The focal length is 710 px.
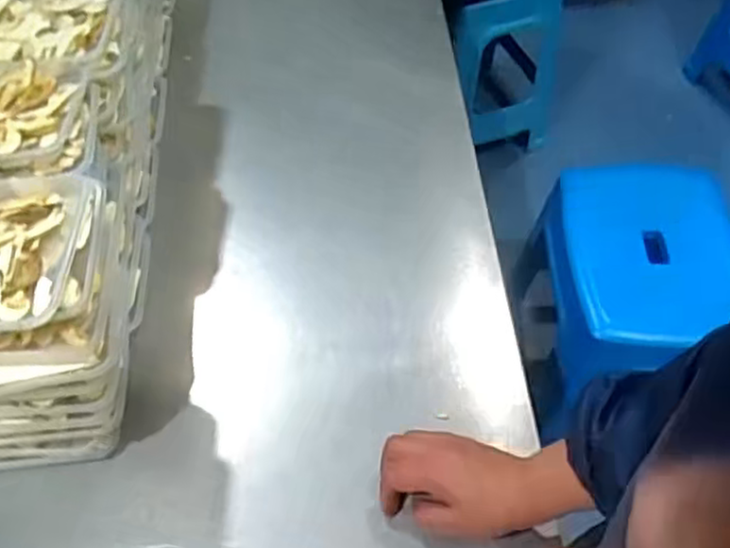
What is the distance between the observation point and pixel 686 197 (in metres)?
1.206

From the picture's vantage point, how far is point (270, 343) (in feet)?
2.371

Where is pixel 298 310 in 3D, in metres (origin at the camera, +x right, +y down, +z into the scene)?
(-0.069, 0.038, 0.742)

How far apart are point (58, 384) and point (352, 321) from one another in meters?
0.298

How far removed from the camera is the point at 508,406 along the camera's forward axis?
0.675 m

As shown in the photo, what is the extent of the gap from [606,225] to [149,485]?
34.26 inches

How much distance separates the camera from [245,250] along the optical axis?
77.8 cm

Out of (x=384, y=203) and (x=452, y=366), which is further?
(x=384, y=203)

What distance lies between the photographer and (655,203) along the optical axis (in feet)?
3.949

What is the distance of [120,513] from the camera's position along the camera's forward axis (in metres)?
0.641

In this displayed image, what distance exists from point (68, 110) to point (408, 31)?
511 millimetres

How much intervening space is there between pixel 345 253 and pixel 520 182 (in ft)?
3.136

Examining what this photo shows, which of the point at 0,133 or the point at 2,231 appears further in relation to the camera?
the point at 0,133

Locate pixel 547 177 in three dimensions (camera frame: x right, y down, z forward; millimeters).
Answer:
(417, -222, 1641)

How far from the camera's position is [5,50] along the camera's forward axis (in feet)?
2.224

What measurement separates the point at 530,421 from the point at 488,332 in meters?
0.099

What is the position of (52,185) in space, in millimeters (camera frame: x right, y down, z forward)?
(-243, -69, 541)

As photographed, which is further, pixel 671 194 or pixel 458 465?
pixel 671 194

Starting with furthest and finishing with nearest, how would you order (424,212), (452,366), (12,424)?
(424,212), (452,366), (12,424)

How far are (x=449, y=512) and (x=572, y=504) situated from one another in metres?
0.096

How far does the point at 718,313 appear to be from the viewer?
4.147ft

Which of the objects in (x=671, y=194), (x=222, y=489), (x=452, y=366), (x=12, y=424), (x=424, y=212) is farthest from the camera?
(x=671, y=194)

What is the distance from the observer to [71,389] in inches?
22.25
